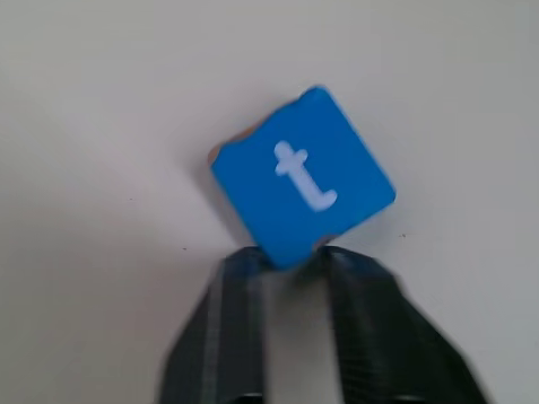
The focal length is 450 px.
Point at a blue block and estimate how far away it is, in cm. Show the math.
Location: (302, 179)
Edge pixels: (242, 217), (359, 138)
Apparent size = √((359 - 242)² + (217 - 138)²) = 141 px
True size ≈ 3.0 cm
Distance from the camera = focal length × true size / apparent size = 450 × 3.0 / 141 = 9.6 cm
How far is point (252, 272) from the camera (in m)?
0.086
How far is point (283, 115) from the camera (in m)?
0.096
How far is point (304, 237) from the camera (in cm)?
9.5
